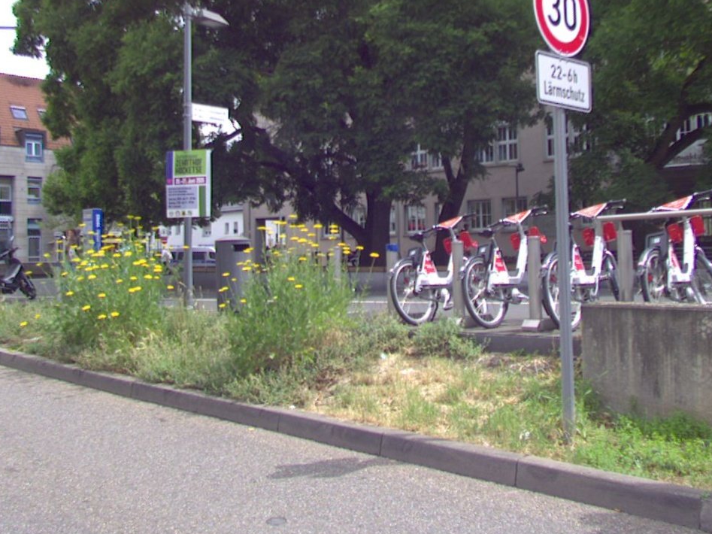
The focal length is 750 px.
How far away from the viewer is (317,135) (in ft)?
53.4

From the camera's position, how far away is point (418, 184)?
1649cm

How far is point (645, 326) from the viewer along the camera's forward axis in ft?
17.3

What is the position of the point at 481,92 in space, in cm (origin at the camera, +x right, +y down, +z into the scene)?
(262, -356, 1559)

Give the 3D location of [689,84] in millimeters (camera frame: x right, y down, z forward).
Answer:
(9813, -5241, 22233)

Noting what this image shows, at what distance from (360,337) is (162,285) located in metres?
3.21

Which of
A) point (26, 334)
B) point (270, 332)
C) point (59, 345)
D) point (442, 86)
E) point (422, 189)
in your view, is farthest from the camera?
point (422, 189)

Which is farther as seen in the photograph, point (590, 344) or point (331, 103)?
point (331, 103)

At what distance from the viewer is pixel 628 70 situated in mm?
15880

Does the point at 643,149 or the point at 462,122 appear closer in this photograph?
the point at 462,122

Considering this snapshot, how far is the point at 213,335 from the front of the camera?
27.6ft

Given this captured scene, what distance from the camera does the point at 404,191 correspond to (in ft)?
54.2

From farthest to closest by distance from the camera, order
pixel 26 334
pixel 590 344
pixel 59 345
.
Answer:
pixel 26 334, pixel 59 345, pixel 590 344

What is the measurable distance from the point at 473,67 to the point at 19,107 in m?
57.3

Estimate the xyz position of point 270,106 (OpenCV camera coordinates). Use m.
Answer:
(-1.90, -3.46, 16.38)

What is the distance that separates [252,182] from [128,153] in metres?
3.17

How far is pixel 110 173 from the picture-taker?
64.3ft

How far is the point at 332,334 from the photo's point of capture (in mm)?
6872

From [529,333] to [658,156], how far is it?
14.5 metres

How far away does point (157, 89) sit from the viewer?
1708 cm

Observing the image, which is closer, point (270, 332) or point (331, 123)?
point (270, 332)

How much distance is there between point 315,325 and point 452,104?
10.1 meters

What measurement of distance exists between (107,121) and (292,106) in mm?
6560
